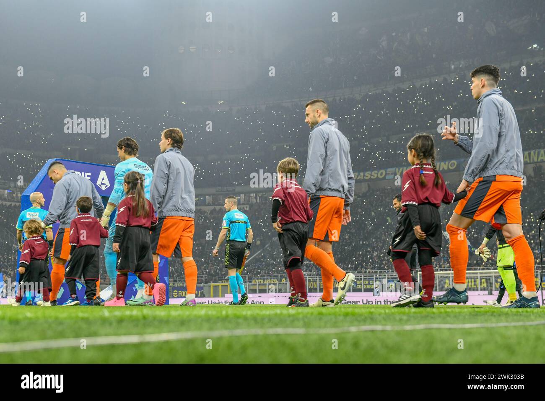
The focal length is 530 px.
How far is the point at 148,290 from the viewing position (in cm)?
620

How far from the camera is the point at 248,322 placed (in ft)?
9.27

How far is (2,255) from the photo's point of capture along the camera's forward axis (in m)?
27.4

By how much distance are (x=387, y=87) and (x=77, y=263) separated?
26083mm

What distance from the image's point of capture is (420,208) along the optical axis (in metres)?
4.96

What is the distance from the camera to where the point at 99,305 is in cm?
688

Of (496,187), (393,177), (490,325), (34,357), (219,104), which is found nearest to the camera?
(34,357)

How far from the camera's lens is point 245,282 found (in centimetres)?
1877

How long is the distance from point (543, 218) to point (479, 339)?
4.54m

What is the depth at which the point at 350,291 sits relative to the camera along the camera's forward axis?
14312 mm

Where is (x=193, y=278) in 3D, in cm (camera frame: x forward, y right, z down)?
(622, -93, 91)

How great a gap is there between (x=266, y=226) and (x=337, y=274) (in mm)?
24843

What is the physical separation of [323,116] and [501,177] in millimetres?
2220

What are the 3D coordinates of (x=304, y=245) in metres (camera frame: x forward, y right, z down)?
(5.53, 0.33, 0.47)

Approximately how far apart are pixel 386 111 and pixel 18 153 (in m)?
22.2

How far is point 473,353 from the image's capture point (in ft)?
5.57

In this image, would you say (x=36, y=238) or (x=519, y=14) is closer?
(x=36, y=238)

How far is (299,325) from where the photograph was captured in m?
2.56

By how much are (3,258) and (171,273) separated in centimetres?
856

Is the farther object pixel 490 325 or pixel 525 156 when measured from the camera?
pixel 525 156

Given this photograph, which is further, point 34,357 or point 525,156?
point 525,156

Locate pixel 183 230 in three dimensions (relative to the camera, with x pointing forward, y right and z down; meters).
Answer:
(6.39, -1.07, 0.36)

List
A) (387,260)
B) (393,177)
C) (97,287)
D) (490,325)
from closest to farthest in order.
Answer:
(490,325) → (97,287) → (387,260) → (393,177)
